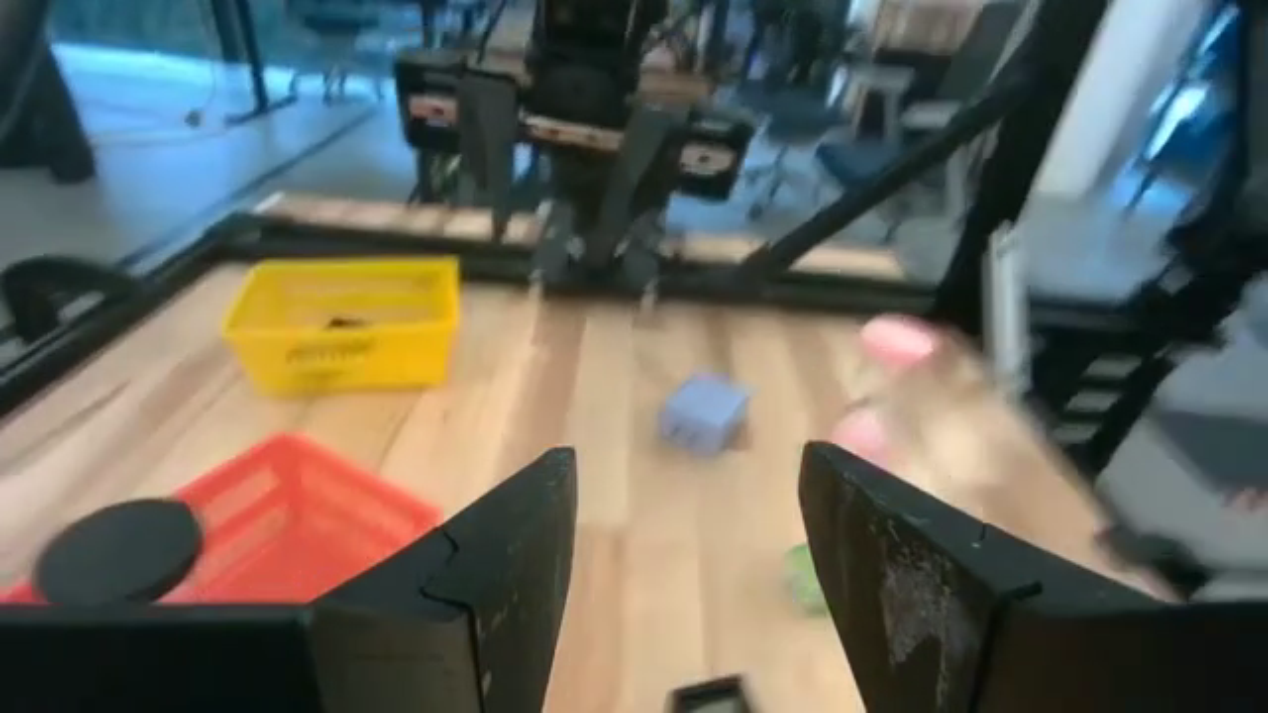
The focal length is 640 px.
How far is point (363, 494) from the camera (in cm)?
32.1
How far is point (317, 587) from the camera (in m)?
0.322
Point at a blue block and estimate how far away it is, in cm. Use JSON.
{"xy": [706, 412], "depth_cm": 44.0}
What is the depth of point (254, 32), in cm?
382.2
